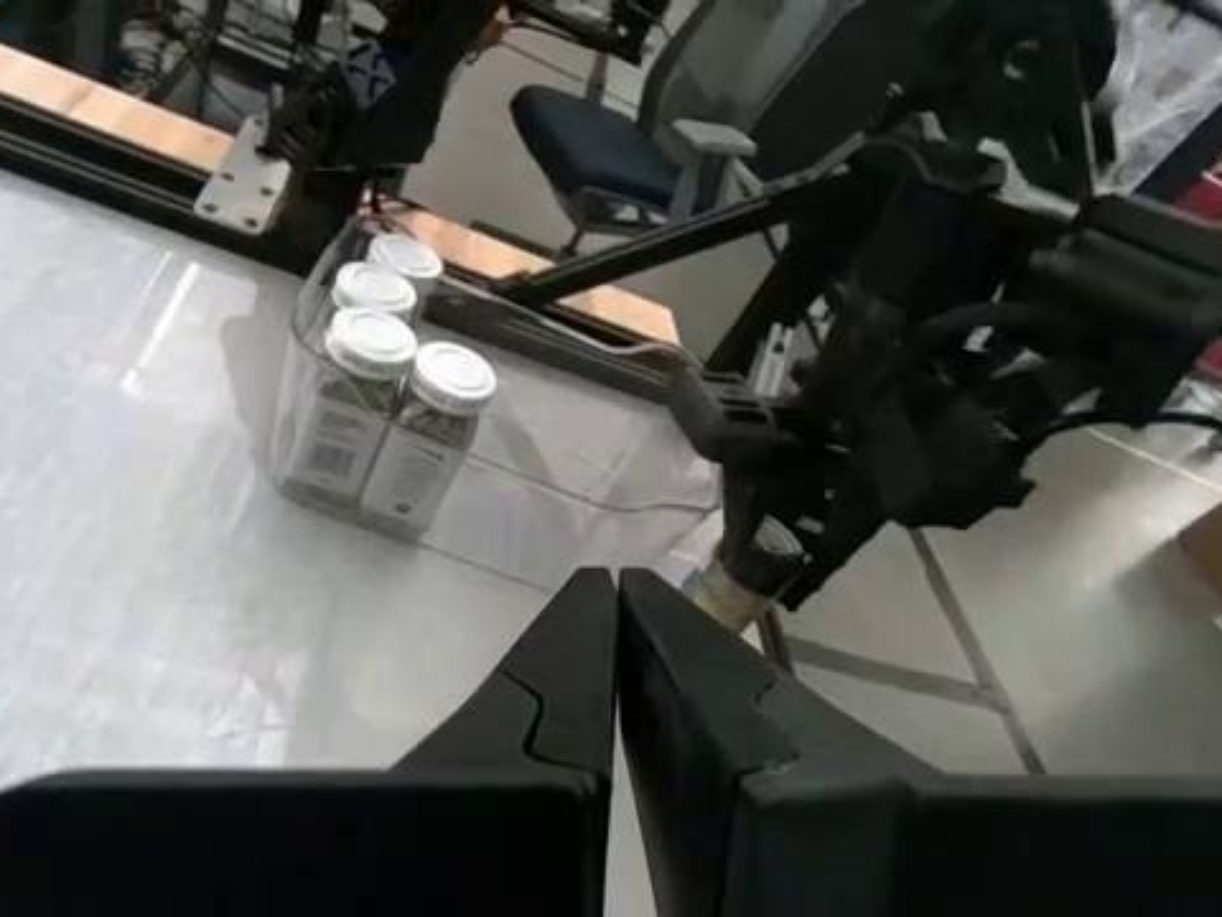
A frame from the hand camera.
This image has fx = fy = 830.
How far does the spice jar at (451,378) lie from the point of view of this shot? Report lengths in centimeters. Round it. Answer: about 43 cm
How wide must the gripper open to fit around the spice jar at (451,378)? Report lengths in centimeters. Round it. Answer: about 4 cm
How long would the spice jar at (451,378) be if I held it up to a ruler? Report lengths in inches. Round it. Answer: about 4 in
